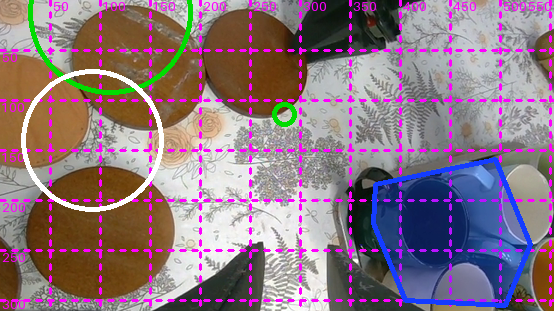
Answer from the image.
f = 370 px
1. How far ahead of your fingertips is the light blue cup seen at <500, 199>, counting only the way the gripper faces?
6.1 inches forward.
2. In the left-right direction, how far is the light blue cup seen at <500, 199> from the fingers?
7.8 inches right or so.
